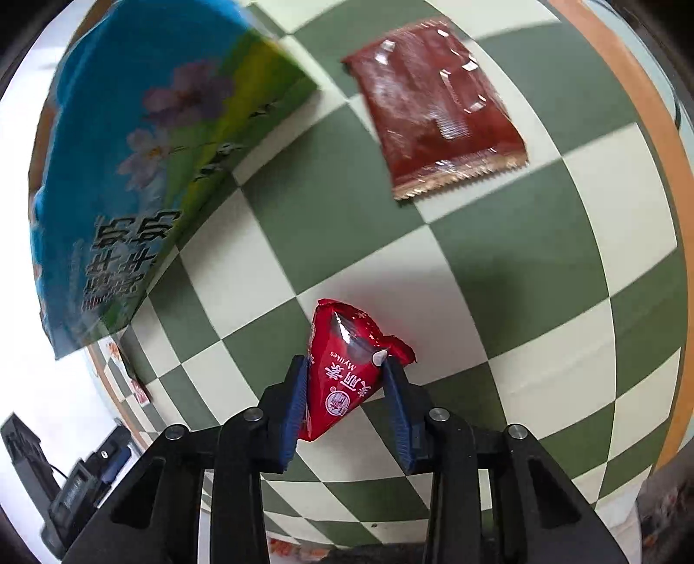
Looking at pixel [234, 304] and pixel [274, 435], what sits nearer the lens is pixel [274, 435].
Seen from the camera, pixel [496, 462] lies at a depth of 0.061 m.
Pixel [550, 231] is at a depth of 0.096 m.
